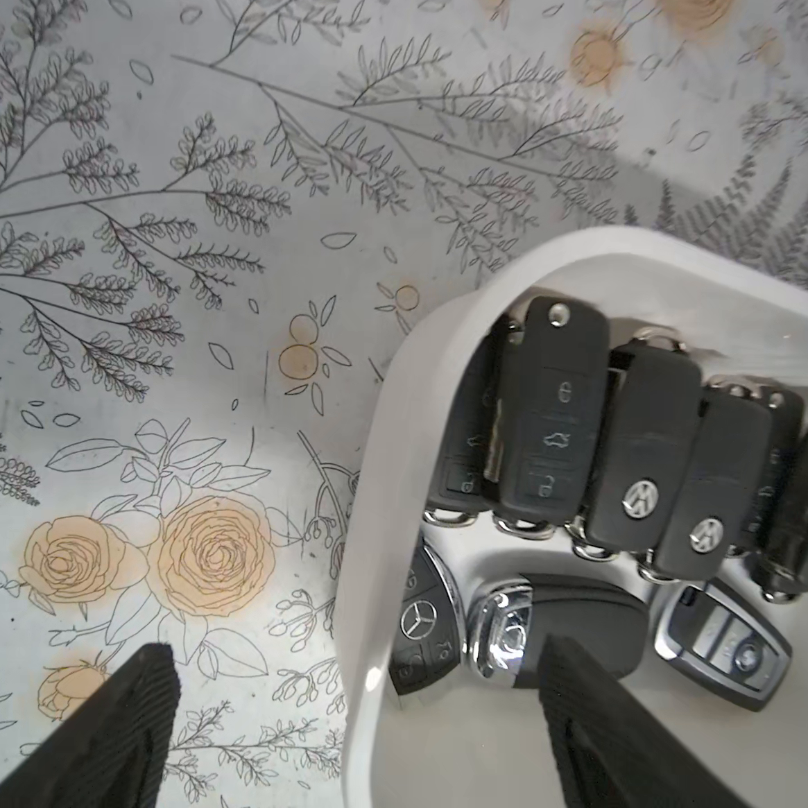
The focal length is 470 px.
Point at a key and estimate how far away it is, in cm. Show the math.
Location: (718, 641)
Opposite edges: (697, 682), (748, 605)
Span in pixels = √((748 − 697)² + (682 − 605)²) = 92 px
Physical span ≈ 3.7 cm
Depth = focal length × physical span / span in pixels = 470 × 3.7 / 92 = 18.9 cm
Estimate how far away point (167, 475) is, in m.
0.15
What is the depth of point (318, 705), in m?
0.17
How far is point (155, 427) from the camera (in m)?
0.14
